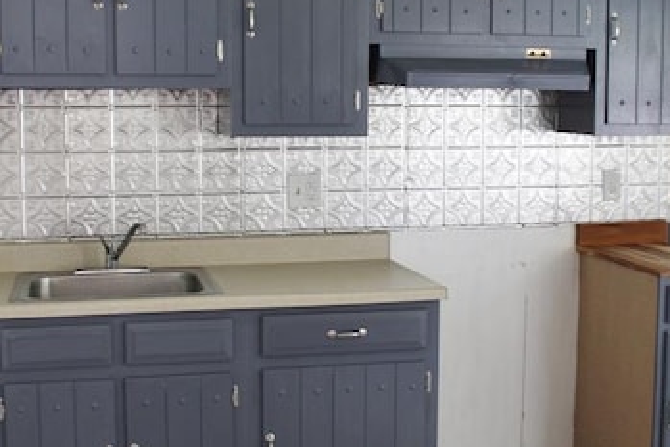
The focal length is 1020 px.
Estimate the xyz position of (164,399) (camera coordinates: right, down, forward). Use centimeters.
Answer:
(-50, 52, 301)

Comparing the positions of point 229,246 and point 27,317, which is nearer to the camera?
point 27,317

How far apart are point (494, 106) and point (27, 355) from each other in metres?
1.90

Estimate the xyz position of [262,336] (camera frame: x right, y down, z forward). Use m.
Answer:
(-0.22, 0.34, 3.05)

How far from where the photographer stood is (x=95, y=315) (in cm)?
292

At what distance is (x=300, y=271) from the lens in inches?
135

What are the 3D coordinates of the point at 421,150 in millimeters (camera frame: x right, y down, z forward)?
(317, -268, 3750)

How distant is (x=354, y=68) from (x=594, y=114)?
884 mm

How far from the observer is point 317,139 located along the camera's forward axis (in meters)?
3.66

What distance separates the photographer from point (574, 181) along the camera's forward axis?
392 centimetres

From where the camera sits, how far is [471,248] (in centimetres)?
383

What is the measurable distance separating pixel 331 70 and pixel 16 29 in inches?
38.9

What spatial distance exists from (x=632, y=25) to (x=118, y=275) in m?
1.96

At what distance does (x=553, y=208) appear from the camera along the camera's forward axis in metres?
3.91

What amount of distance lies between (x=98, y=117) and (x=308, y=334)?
1.06 metres

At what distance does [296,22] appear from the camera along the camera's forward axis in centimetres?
327

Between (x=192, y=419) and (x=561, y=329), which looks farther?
(x=561, y=329)

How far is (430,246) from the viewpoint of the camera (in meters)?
3.78

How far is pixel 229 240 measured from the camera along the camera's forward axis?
3.56 meters

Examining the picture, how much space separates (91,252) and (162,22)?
0.82 metres

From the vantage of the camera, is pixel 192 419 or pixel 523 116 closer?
pixel 192 419
